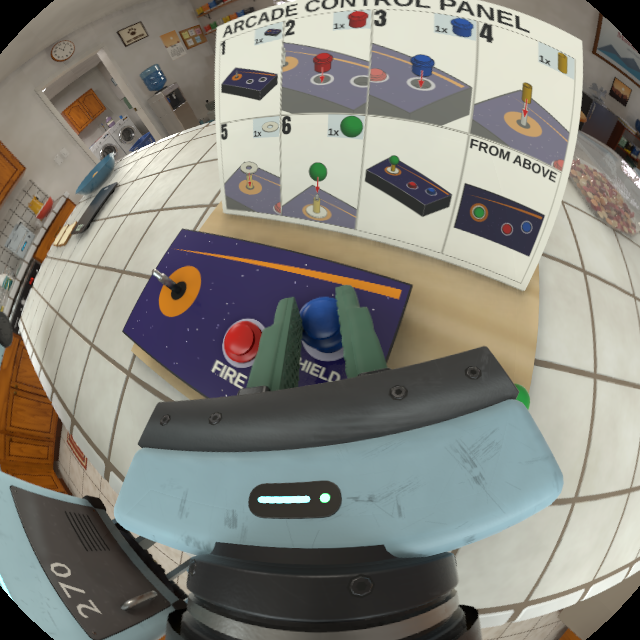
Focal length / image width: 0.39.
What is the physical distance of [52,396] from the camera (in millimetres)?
320

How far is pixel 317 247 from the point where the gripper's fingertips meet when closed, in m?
0.155

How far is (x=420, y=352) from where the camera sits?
22.3 centimetres

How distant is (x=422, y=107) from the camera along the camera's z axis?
159 mm

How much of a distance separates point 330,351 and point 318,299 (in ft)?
0.121

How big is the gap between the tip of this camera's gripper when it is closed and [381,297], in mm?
62

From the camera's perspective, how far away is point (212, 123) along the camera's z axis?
22.63 inches

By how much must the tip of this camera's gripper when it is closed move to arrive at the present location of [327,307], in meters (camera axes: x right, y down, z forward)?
(0.005, 0.001, 0.001)

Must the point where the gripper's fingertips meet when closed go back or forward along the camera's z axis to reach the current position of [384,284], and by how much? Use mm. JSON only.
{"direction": "forward", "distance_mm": 41}

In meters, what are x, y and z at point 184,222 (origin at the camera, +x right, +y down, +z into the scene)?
(-0.242, -0.174, 0.380)

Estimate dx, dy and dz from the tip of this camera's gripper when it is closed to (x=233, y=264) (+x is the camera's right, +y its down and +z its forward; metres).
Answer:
(-0.083, -0.045, 0.078)

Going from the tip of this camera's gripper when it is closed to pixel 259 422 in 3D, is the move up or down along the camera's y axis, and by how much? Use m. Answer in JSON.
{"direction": "down", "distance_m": 0.035}

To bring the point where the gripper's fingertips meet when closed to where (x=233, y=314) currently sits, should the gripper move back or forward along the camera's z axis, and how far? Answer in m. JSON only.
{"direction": "forward", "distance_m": 0.057}

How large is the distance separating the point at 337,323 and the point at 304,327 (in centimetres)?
2.0

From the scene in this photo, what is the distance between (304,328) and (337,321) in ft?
0.068

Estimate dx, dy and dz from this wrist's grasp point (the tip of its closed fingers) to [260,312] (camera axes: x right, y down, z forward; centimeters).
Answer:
(-4.9, 0.2, 5.2)

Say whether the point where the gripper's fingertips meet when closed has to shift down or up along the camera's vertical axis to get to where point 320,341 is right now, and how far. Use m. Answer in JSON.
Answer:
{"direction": "down", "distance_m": 0.022}

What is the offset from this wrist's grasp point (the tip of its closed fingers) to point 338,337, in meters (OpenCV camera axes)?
(0.012, 0.019, -0.001)

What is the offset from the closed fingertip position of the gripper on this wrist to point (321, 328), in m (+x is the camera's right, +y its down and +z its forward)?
(0.002, 0.014, -0.003)

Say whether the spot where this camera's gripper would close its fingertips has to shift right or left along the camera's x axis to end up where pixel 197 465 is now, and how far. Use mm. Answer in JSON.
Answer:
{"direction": "left", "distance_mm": 29}
